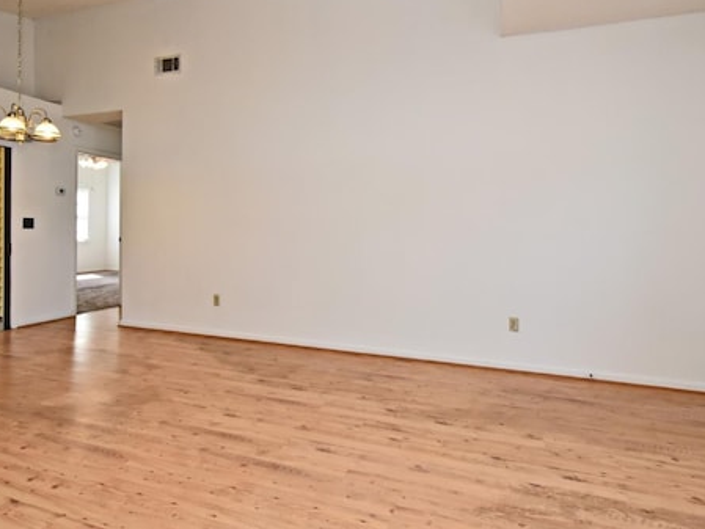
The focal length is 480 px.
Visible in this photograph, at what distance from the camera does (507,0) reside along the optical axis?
361 cm

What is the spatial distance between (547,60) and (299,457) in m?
3.73

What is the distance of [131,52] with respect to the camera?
568 centimetres

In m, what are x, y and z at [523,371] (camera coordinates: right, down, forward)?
(1.49, 0.92, 4.37)

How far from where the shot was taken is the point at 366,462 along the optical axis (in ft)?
8.81

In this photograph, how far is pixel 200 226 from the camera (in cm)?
549

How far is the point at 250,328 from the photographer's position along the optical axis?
5330mm

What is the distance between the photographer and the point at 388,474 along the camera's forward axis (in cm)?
256

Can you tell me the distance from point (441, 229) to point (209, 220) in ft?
8.63

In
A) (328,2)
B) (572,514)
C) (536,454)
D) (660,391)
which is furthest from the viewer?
(328,2)

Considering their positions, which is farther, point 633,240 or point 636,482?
point 633,240

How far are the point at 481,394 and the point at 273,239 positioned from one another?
2607 millimetres

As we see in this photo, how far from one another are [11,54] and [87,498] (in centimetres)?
633

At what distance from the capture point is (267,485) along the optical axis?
7.89ft

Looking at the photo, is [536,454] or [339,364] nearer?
[536,454]

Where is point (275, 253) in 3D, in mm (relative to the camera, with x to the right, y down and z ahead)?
(-835, -125, 5181)

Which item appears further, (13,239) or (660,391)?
(13,239)

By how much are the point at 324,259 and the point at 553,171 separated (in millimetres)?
2286

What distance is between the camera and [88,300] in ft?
25.2

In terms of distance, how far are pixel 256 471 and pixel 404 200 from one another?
9.44 feet

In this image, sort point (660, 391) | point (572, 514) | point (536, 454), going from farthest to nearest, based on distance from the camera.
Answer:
point (660, 391), point (536, 454), point (572, 514)

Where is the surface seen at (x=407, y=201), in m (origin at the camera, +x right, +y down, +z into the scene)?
(0.52, -0.61, 4.64)

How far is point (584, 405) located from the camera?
143 inches
